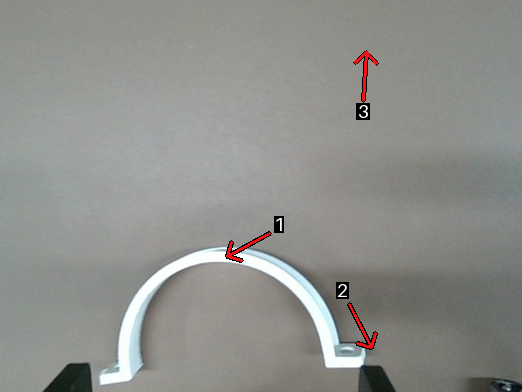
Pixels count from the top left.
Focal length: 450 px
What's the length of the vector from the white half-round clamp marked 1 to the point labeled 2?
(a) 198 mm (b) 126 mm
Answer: (b)
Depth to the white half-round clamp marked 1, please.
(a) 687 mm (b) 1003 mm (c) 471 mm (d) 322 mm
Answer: (d)
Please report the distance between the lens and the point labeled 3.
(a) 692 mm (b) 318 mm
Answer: (b)
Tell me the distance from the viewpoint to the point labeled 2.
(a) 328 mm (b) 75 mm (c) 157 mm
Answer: (a)
